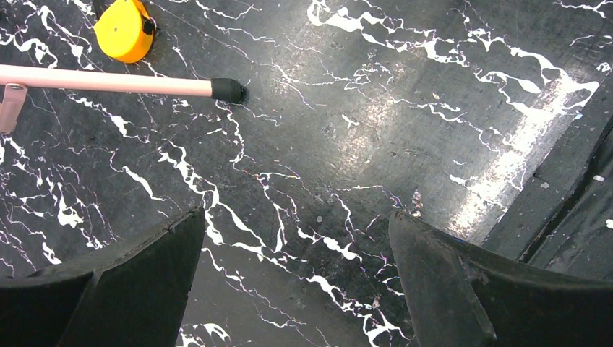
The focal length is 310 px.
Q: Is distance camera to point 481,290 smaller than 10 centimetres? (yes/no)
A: yes
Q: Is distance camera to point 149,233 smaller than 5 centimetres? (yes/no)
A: no
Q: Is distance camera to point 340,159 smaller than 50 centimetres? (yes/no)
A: yes
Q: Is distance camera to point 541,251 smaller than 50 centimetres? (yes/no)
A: yes
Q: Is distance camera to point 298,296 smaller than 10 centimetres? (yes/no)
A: no
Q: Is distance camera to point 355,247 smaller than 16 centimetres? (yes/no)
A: no
